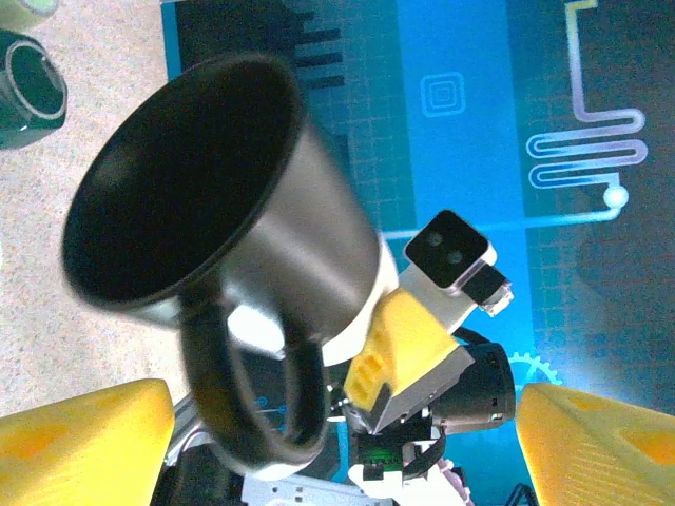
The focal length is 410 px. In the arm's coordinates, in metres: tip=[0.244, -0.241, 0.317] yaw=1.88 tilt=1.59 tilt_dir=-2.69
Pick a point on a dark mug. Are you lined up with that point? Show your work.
Dark mug: pixel (216, 206)
Where the gripper would land, going straight down: (253, 410)
Gap right in the image ≈ -0.036 m
Gap up in the image ≈ 0.072 m
Image right, in the arm's axes = (cos(yaw), sin(yaw)) = (cos(1.88), sin(1.88)) = (-0.304, 0.953)
Image up, in the arm's axes = (-sin(yaw), cos(yaw)) = (-0.953, -0.304)
Move = gap right · image right + gap up · image up = -0.036 · (-0.304, 0.953) + 0.072 · (-0.953, -0.304) = (-0.058, -0.056) m
Goal = tip + move = (0.244, -0.241) + (-0.058, -0.056) = (0.186, -0.297) m
Distance to move = √((-0.058)² + (-0.056)²) = 0.081 m
Lined up (within 0.02 m)? 0.081 ≥ 0.02, so no
